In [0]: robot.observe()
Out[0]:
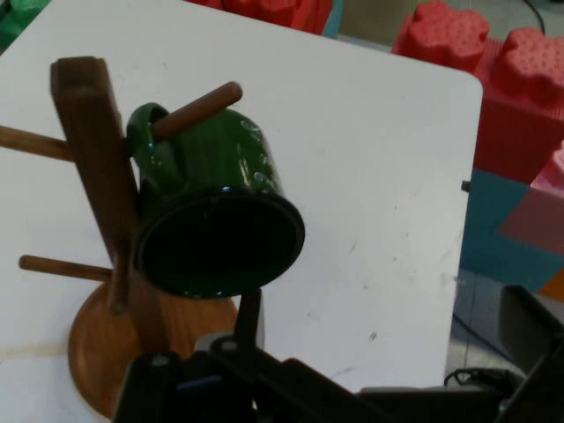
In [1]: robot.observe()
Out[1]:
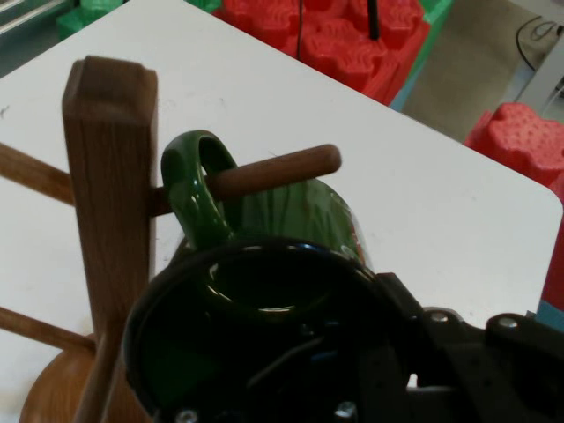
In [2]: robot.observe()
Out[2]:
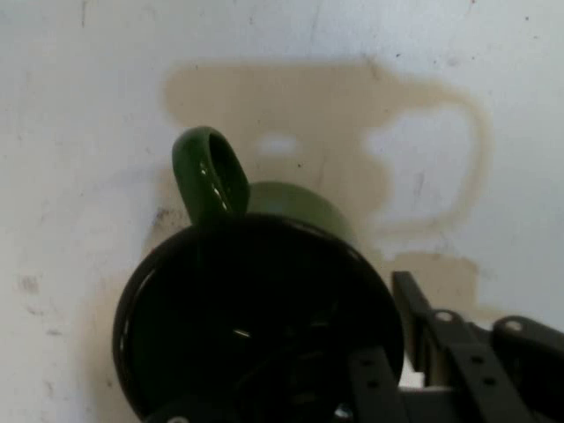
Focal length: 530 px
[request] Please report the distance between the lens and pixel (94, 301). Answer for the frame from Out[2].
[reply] 9.8 inches.
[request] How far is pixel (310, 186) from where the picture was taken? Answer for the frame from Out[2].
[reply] 9.0 inches.
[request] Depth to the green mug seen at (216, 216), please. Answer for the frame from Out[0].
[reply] 12.8 inches.
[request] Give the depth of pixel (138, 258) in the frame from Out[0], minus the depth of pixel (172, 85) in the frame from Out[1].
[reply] -14.0 inches.
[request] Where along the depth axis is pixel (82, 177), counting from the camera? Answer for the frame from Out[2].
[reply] 9.1 inches.
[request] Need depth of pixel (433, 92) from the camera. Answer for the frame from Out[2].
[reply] 8.5 inches.
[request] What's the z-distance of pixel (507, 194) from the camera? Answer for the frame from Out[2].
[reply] 8.9 inches.
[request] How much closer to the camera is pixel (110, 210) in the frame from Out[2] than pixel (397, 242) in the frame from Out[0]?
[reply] 13.0 inches.
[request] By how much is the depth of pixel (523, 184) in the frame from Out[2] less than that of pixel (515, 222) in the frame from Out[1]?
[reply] 14.7 inches.
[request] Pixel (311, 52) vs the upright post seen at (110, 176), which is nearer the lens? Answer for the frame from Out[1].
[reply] The upright post seen at (110, 176).
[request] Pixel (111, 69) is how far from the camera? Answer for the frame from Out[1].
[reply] 5.8 inches.
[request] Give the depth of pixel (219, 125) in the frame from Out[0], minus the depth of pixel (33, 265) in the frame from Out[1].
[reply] -6.4 inches.
